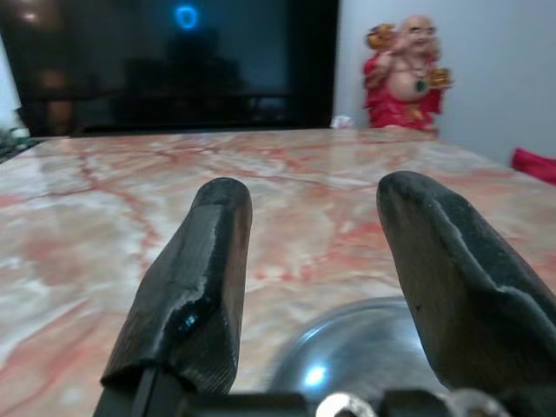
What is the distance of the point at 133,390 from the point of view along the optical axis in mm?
56

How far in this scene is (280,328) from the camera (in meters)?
0.24

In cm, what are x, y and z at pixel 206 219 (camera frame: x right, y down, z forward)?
(-1.5, 0.3, 7.2)

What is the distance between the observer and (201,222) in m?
0.07

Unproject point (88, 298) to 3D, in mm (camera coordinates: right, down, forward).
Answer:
(-152, 74, 278)

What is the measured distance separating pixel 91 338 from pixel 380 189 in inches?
9.09

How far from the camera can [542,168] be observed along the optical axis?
0.80 m

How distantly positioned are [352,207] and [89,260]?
0.30 metres

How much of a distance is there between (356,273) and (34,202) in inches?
16.68

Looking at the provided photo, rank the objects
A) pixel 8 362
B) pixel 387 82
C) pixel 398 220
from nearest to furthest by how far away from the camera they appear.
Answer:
1. pixel 398 220
2. pixel 8 362
3. pixel 387 82

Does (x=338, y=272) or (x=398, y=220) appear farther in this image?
(x=338, y=272)

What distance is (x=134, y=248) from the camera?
348mm

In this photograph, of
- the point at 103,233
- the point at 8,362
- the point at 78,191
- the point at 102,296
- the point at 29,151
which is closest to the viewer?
the point at 8,362

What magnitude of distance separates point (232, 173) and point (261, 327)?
0.35m

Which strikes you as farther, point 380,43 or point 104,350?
point 380,43

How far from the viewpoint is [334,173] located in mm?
560

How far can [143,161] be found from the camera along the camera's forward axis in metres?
0.63

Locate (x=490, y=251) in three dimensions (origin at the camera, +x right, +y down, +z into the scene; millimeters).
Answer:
(38, 8, 62)

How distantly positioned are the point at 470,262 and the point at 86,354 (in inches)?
9.69

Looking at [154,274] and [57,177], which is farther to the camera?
[57,177]

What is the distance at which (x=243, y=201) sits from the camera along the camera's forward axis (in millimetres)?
87

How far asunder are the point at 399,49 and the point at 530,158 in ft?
1.96

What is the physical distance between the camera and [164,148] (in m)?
0.71
